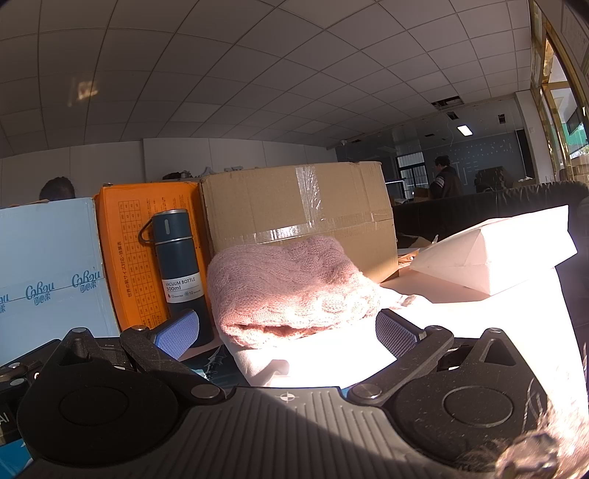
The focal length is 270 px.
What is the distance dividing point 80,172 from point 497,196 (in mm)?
4528

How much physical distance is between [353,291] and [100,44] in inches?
99.09

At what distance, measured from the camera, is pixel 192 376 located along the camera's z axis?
0.212 feet

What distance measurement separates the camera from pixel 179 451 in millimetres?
38

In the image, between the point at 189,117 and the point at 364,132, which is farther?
the point at 364,132

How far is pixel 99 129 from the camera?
109.81 inches

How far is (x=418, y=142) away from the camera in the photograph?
5.572 metres

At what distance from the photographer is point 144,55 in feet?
5.805

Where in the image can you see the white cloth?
(313, 365)

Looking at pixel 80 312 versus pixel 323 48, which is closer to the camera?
pixel 80 312

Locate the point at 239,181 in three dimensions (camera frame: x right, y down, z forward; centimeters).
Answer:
(-8.1, -11.4, 48.1)

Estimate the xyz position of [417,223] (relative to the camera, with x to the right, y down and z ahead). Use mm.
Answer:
(858, -144, 1637)

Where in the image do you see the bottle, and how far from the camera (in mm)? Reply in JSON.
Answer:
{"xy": [180, 269], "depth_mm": 399}

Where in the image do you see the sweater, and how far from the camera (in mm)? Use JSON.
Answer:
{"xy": [291, 287], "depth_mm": 277}

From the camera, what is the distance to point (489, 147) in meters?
5.077

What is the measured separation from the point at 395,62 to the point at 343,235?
123.70 inches

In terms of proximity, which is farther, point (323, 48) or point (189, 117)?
point (189, 117)

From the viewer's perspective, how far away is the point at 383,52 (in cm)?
232.0

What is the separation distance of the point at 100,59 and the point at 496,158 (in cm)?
762.8

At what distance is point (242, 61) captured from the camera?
230.7cm
